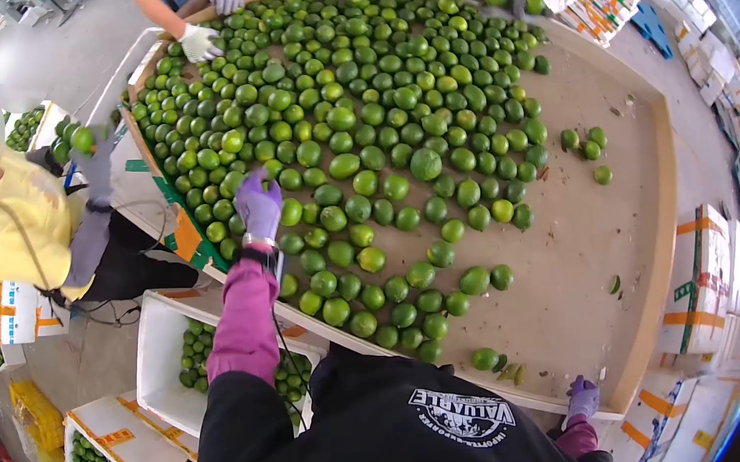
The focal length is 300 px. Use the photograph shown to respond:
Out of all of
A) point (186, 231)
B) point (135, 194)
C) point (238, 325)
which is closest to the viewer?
point (238, 325)

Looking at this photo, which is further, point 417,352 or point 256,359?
point 417,352

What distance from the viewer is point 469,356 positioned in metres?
0.603

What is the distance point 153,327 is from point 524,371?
1023 millimetres

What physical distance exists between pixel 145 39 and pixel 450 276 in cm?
155.2

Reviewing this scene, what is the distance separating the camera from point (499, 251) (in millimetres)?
639

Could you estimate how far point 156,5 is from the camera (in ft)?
1.790

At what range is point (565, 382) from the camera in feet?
1.870

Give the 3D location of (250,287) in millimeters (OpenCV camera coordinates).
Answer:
(-174, 86, 417)

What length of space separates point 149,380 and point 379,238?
0.894 m

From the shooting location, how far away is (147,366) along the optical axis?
2.344ft

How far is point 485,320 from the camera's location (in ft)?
2.016

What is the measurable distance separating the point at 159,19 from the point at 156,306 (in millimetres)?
894

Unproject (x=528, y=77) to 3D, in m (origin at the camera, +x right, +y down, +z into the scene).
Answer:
(0.464, -0.413, 0.690)

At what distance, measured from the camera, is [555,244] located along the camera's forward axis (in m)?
0.640

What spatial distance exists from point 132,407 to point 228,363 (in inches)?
47.11

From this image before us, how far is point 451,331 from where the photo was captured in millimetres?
614

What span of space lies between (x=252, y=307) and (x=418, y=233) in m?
0.374

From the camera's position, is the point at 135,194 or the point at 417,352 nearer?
the point at 417,352

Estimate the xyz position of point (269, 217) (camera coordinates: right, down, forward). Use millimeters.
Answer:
(-166, -21, 480)

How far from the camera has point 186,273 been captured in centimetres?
151.7

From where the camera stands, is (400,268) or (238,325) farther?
(400,268)

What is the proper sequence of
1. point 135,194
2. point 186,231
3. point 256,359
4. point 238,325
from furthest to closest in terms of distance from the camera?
point 135,194
point 186,231
point 238,325
point 256,359
